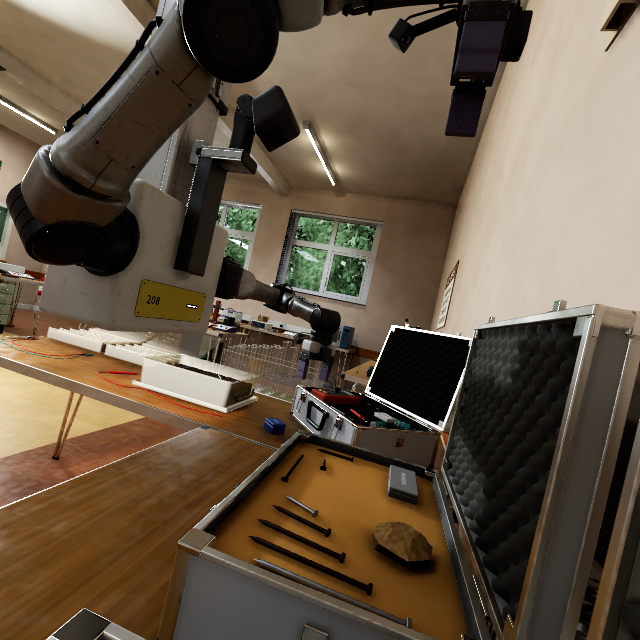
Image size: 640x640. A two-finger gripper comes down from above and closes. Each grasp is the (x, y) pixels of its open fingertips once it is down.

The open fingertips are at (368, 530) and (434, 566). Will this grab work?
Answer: Yes

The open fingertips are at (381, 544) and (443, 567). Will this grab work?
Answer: No

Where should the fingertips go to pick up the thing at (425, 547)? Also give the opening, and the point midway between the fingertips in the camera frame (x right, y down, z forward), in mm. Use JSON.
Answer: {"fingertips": [[368, 530], [432, 570]], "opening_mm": 90, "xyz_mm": [100, 293, 444]}

